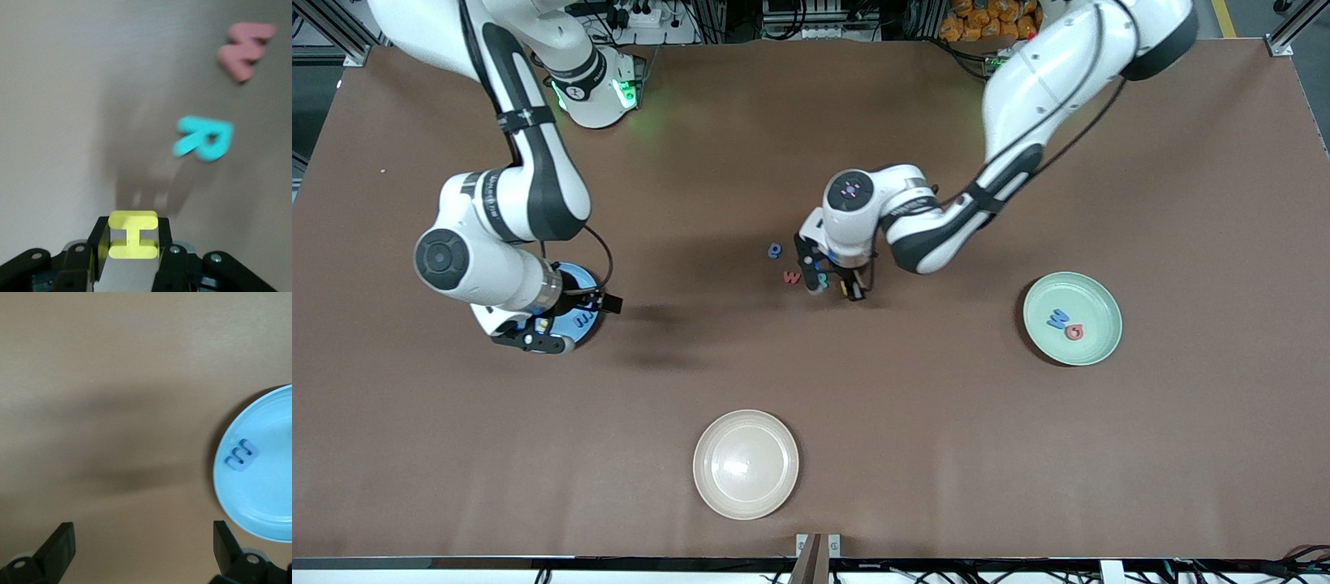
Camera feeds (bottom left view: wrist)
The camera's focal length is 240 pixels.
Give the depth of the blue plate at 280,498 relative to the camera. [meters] 0.287 m
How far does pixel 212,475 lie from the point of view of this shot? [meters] 0.294 m
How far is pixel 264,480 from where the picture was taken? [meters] 0.284 m
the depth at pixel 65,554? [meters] 0.137 m
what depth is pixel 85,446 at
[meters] 0.302 m
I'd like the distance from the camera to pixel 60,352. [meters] 0.273 m
